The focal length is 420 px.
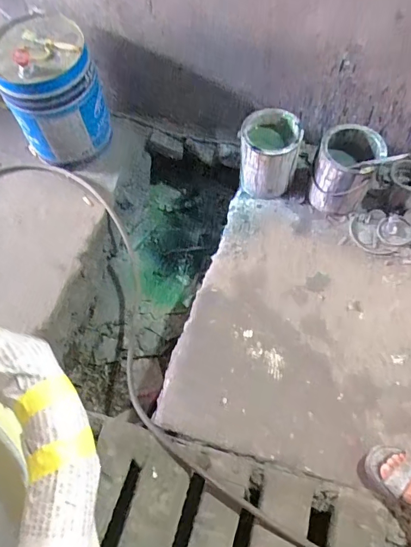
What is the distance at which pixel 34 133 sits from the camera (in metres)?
1.26

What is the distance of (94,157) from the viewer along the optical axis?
140.5 centimetres

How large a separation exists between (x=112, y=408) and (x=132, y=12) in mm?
1133

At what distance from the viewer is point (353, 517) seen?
2.950 feet

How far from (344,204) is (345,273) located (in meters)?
0.21

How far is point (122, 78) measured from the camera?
136.3 cm

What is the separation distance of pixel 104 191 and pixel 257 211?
0.49 metres

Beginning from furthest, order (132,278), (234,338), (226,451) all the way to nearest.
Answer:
(132,278)
(234,338)
(226,451)

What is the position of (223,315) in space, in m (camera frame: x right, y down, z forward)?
(0.046, 0.111, 1.096)

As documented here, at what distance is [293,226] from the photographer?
123.8 cm

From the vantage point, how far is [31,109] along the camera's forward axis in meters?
1.16

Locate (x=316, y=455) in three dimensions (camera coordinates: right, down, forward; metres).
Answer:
(0.252, 0.415, 0.950)

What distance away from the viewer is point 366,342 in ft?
3.56

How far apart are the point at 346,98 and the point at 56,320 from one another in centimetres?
107.2

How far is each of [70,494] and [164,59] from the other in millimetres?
1255

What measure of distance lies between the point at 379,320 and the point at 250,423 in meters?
0.44

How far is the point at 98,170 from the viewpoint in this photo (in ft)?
4.72

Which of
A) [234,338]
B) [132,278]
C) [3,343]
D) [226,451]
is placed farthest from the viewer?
[132,278]

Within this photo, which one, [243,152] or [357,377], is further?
[243,152]

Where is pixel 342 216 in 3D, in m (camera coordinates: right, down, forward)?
(0.408, -0.169, 1.242)

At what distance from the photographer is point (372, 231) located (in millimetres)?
1209

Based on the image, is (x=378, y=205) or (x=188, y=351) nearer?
(x=188, y=351)

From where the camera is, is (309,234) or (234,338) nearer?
(234,338)
